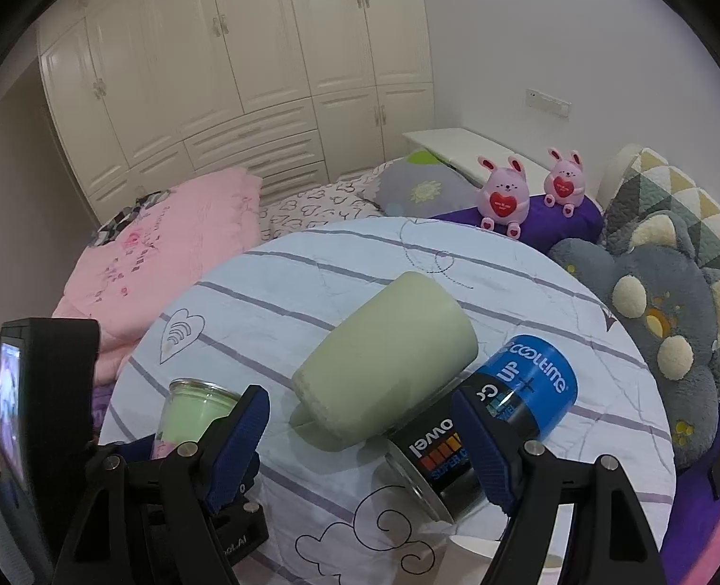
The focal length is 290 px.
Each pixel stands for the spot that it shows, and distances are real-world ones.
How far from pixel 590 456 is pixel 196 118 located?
75.63 inches

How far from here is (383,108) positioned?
62.22 inches

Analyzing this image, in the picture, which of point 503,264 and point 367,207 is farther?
point 367,207

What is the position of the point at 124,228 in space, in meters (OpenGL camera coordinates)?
(-0.973, 0.292, -0.906)

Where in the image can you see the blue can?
[499, 412]

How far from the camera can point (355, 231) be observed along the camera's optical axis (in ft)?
1.125

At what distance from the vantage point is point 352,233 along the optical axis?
0.340m

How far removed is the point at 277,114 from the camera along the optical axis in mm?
1417

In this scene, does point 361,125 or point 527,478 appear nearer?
point 527,478

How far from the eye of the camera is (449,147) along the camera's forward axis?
1207 millimetres

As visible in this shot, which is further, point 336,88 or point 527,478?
point 336,88

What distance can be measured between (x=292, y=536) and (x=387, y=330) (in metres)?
0.147

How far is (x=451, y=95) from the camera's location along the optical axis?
1.419 m

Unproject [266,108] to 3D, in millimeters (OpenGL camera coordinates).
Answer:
(-528, 1064, -1375)

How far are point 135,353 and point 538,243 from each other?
743 mm

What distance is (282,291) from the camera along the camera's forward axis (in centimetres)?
28.8

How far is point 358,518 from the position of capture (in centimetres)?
14.0

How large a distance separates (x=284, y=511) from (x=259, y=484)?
0.090 feet
